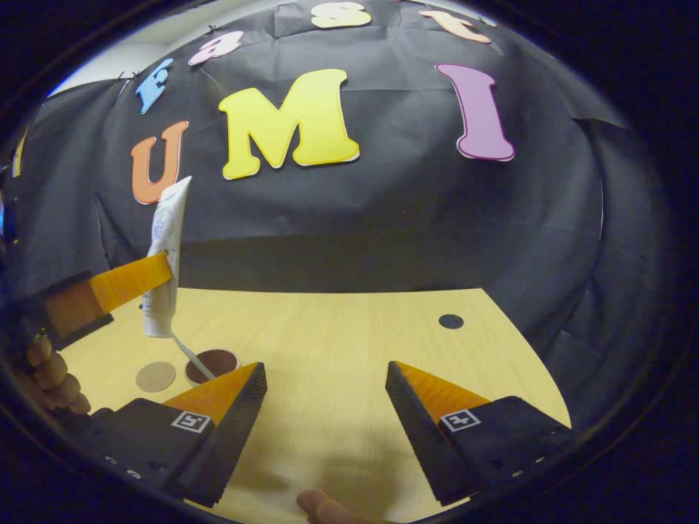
How far is the wooden desktop at column 365, row 342 to the round brown coaster at column 155, row 377? Use cm.
Answer:
It comes to 41.0 cm.
Where along the depth axis is the brown-lined cup at column 212, row 360, counting from the camera? Use cm.
Answer:
Roughly 25.2 cm.
As seen in the photo, which lies farther from the camera: the wooden desktop at column 365, row 342 or point column 469, row 393?
Answer:
The wooden desktop at column 365, row 342, by depth.
